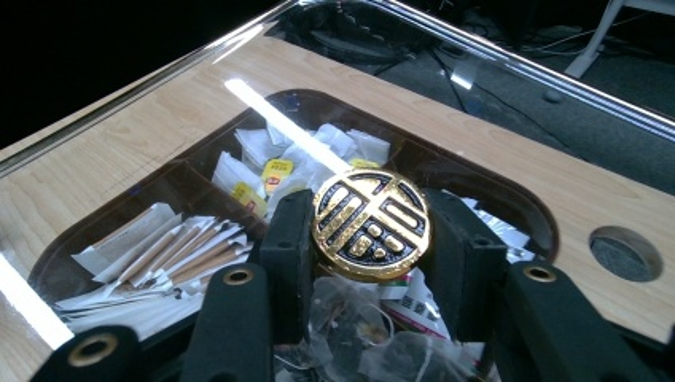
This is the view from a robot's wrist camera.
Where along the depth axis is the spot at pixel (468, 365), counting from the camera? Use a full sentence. The z-distance from the camera to the spot at pixel (468, 365) is 17.4 centimeters.
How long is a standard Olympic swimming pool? 50 metres
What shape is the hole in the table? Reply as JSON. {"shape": "round"}
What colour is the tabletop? The tabletop is a light wood brown.
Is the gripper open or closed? Closed on a knob
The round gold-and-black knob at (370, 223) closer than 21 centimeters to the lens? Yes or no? yes
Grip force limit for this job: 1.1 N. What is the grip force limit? The grip force limit is 1.1 N.
